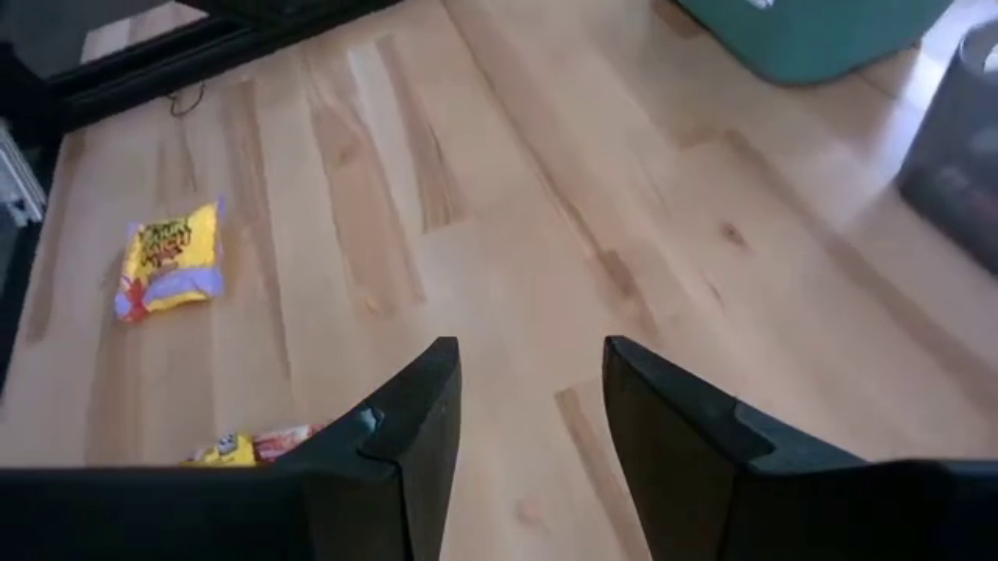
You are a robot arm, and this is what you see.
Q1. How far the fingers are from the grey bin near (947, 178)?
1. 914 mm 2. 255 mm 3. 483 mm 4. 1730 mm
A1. 2. 255 mm

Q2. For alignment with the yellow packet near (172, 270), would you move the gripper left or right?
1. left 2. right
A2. 1. left

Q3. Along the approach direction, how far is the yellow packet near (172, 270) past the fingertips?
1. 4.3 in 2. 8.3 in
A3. 2. 8.3 in

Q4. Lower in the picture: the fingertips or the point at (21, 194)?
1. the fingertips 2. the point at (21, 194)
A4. 1. the fingertips

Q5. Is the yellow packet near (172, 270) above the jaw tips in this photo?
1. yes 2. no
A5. 1. yes

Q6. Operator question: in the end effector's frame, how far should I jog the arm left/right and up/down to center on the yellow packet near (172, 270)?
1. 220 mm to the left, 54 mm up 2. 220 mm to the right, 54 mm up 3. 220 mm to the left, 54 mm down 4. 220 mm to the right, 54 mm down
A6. 3. 220 mm to the left, 54 mm down

